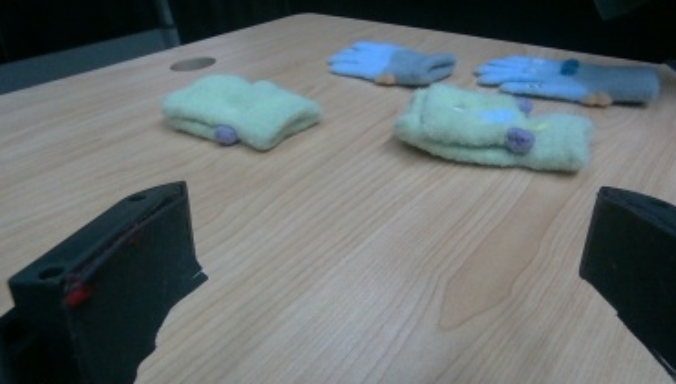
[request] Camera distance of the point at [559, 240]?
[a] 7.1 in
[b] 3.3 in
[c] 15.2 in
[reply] a
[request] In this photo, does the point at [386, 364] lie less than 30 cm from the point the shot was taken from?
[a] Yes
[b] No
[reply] a
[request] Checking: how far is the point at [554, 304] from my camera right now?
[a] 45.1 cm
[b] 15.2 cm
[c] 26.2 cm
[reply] b
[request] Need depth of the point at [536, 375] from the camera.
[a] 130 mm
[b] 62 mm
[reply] a
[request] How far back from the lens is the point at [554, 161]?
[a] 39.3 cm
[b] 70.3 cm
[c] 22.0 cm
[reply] c
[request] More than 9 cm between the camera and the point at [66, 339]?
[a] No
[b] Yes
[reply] a
